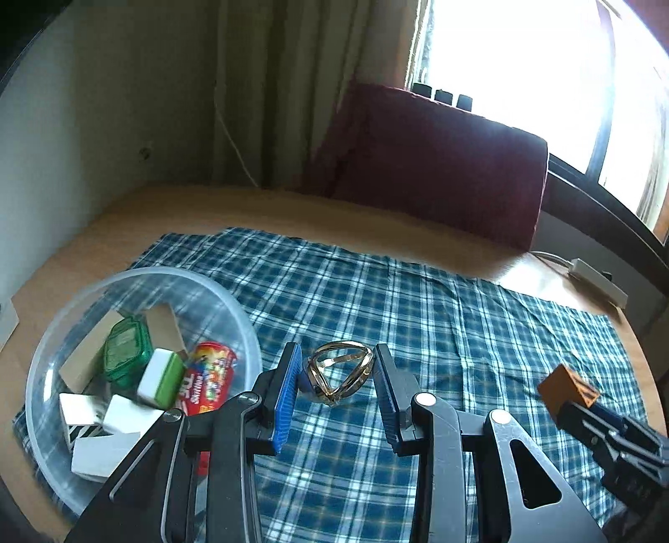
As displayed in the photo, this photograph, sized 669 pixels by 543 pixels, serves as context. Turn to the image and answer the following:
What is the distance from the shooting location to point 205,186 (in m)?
0.47

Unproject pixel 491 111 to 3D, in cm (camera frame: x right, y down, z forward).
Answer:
(43.1, -47.0, 48.5)

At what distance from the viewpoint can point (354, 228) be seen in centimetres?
37.1

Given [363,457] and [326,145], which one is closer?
[363,457]

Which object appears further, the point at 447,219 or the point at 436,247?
the point at 447,219

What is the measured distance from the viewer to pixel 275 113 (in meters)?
0.53

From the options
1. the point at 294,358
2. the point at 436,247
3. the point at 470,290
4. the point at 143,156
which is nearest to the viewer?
the point at 294,358

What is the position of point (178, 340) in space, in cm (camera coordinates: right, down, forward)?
(-12.3, 4.6, 17.1)

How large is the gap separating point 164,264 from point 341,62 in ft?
1.70

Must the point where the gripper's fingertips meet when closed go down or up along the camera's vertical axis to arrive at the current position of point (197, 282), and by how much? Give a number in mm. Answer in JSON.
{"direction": "up", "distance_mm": 35}

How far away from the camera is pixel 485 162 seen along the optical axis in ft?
1.24

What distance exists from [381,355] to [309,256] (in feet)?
0.70

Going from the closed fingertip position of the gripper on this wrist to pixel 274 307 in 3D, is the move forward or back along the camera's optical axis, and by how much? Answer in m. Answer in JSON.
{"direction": "forward", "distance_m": 0.102}

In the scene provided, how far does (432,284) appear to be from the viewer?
283 mm

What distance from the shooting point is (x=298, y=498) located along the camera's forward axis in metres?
0.11

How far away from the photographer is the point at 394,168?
1.491 ft

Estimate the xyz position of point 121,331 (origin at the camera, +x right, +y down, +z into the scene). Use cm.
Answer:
(-17.5, 4.0, 15.2)

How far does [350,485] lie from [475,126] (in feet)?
1.78

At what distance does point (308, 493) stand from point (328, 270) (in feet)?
0.72

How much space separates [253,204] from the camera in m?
0.41

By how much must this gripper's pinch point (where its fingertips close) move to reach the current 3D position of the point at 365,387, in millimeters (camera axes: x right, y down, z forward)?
(23, 44, 47)

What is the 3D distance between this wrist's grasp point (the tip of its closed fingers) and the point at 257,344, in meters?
0.06

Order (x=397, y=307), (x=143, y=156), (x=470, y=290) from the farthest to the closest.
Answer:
(x=143, y=156) > (x=470, y=290) > (x=397, y=307)

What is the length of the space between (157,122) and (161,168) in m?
0.13

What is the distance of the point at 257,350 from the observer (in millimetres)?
157

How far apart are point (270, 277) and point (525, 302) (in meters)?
0.33

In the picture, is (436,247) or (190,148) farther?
(190,148)
